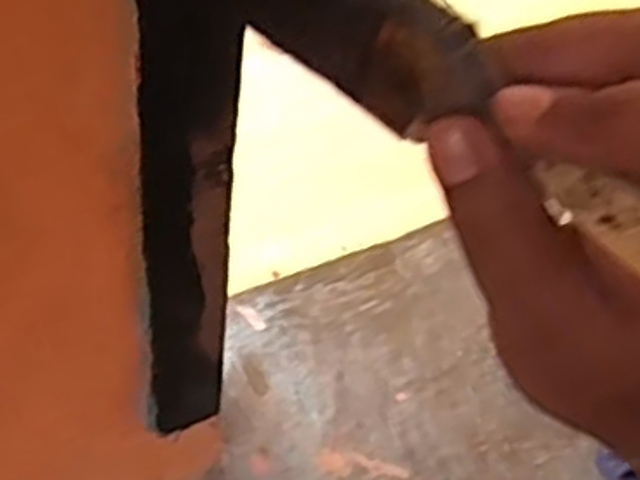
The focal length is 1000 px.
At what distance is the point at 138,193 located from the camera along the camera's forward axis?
394 mm

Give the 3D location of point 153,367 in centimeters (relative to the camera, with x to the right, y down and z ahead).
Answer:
(-8.4, 6.5, 50.5)

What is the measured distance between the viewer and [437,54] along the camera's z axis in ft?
0.863

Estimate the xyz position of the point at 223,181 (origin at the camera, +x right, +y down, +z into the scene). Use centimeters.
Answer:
(-4.0, -2.4, 41.8)

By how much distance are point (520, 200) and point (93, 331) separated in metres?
0.253

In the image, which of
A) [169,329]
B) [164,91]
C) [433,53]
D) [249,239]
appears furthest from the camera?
[249,239]

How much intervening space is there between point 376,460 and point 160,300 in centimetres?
24.4

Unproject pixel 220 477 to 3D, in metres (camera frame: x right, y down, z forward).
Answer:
(-0.064, 0.149, 0.640)

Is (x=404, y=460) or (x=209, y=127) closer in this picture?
(x=209, y=127)

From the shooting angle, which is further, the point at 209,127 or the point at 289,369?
the point at 289,369

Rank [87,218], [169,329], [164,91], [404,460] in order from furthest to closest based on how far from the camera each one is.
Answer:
[404,460]
[169,329]
[87,218]
[164,91]

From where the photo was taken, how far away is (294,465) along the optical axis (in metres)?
0.651

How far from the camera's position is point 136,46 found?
0.331m

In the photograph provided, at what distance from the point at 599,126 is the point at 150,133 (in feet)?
0.584

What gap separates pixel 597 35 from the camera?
0.849 ft

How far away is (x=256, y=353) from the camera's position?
2.275ft

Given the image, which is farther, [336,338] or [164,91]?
[336,338]

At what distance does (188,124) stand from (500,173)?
156 mm

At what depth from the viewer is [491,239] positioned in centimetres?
26.6

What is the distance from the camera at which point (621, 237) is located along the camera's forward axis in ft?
0.827

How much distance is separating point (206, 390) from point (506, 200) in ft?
1.102

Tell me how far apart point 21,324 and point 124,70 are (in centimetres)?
14.0

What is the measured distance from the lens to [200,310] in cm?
48.7
